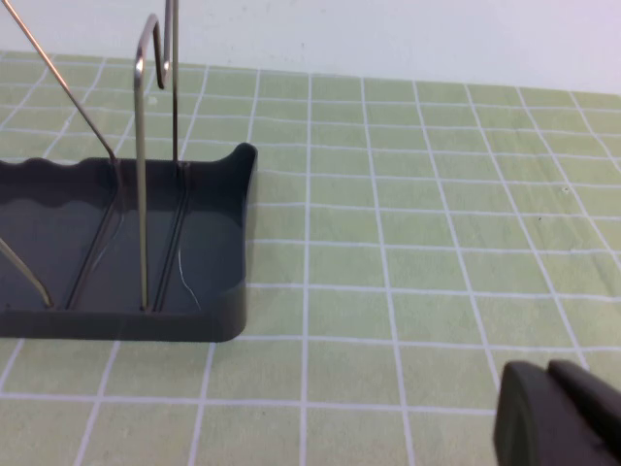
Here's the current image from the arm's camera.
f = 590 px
Prompt: The spot at pixel <380, 426> closer than 200 millimetres to the lens?
(a) Yes (b) No
Response: b

Prompt: Tell me the distance from the viewpoint to the spot at pixel <491, 344>.
(a) 396 millimetres (b) 682 millimetres
Response: a

Prompt: Of the two, the spot at pixel <201, 349> and the spot at pixel <125, 260>, which one is farther back?
(a) the spot at pixel <125, 260> (b) the spot at pixel <201, 349>
Response: a

Prompt: Distance from camera to the spot at pixel <44, 395>: does it exceed 500 millimetres?
(a) No (b) Yes
Response: a

Prompt: Tell me which of the spot at pixel <544, 127> and the spot at pixel <397, 287> is more distant from the lens.
(a) the spot at pixel <544, 127> (b) the spot at pixel <397, 287>
Response: a

Prompt: Estimate the true distance between the spot at pixel <491, 344> and the spot at pixel <380, 426>.
(a) 104 millimetres (b) 65 millimetres
Response: a

